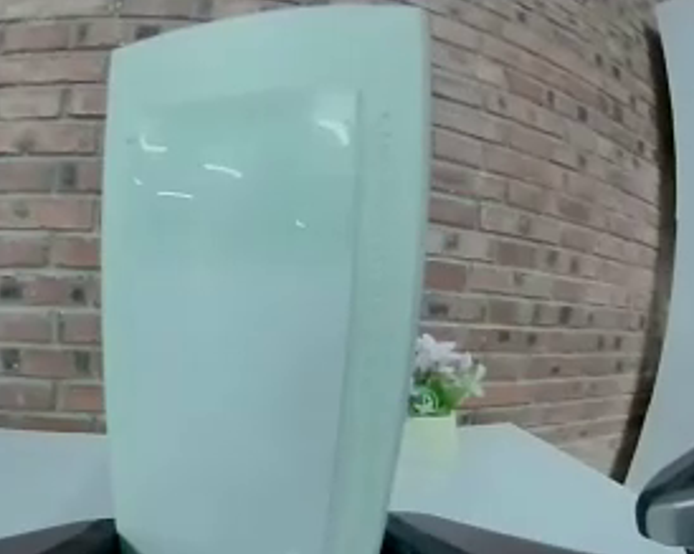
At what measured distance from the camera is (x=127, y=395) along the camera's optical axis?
61 mm

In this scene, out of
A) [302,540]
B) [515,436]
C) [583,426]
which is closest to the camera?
[302,540]

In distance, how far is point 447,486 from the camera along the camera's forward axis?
49.7 centimetres

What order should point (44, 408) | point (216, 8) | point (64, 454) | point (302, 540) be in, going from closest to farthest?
point (302, 540) → point (64, 454) → point (44, 408) → point (216, 8)

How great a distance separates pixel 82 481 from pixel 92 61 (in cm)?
62.4

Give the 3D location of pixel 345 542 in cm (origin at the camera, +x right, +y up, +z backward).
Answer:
(0.2, -4.5, -5.6)

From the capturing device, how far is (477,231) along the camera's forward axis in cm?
75.8

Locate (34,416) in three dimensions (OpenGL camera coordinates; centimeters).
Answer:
(-49.7, -21.8, -45.4)

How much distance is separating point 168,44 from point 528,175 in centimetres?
87.0

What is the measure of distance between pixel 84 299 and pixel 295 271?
0.581 m

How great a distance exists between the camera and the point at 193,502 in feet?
0.190

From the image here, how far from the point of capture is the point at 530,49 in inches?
31.90

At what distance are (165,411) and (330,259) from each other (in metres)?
0.039

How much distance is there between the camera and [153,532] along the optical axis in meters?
0.059

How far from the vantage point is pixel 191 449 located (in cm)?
5.8

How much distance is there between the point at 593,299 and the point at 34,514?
3.818ft

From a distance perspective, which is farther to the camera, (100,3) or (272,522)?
(100,3)

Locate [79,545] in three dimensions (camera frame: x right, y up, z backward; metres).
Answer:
(-0.052, -0.055, -0.053)

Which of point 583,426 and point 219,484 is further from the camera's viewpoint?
point 583,426

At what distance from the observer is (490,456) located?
61.2 centimetres

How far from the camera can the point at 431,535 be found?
0.223ft

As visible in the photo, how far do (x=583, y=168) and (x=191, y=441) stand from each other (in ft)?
3.468

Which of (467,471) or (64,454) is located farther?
(467,471)
